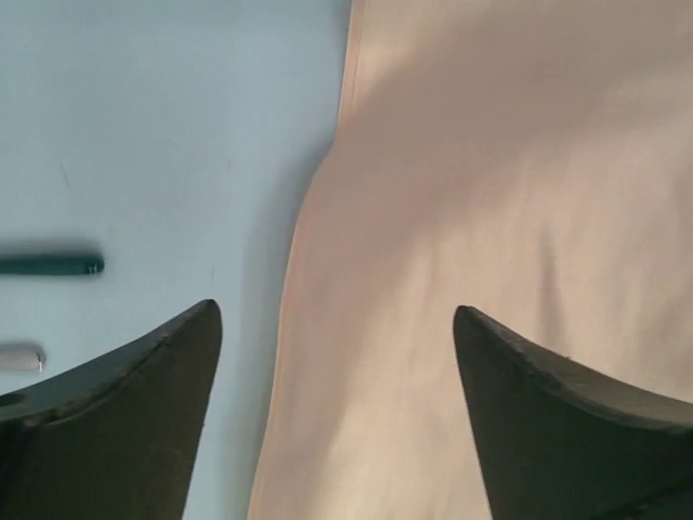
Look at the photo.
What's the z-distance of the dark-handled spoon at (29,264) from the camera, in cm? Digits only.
28.9
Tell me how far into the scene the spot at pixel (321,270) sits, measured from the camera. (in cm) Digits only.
28.4
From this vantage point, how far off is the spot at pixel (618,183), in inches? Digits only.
10.6
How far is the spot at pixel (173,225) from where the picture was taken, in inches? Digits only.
11.2
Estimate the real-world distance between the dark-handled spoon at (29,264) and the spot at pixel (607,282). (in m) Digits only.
0.357
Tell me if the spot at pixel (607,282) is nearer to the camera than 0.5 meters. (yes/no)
yes
